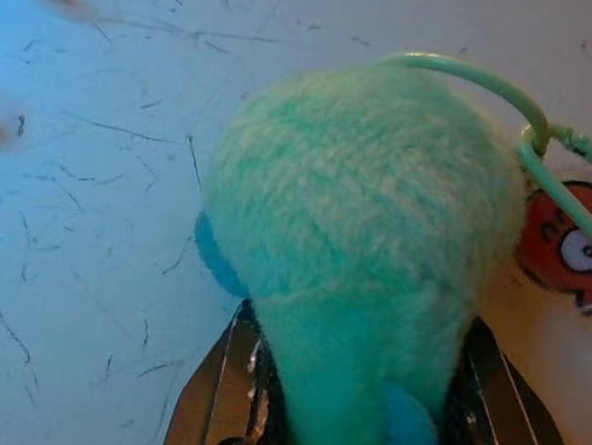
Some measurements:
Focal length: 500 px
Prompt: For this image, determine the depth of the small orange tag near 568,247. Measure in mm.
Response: It's about 106 mm away.

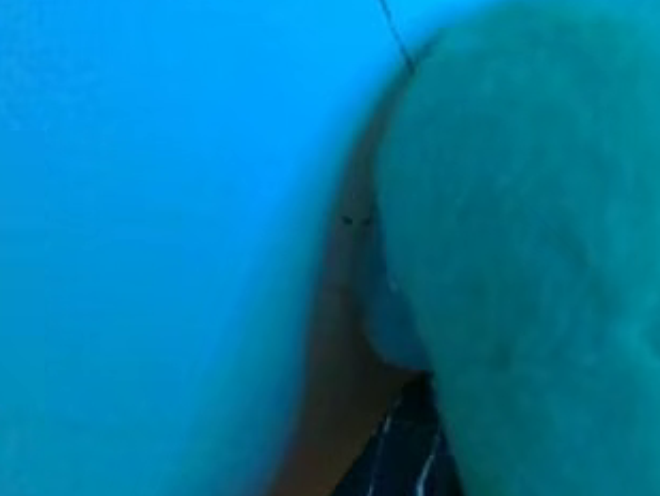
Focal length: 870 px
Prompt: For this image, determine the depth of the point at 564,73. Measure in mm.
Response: It's about 70 mm away.

